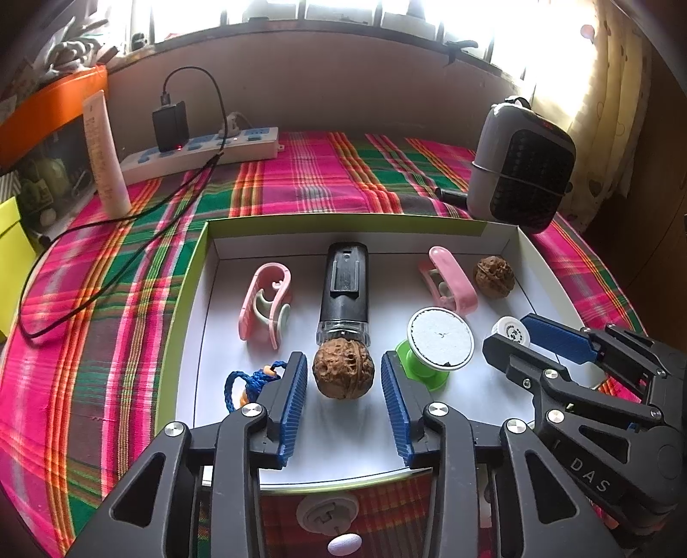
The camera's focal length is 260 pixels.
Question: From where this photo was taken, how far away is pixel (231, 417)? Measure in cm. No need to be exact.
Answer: 7

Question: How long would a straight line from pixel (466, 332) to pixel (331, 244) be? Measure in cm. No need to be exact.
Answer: 10

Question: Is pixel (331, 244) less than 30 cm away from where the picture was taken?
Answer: Yes

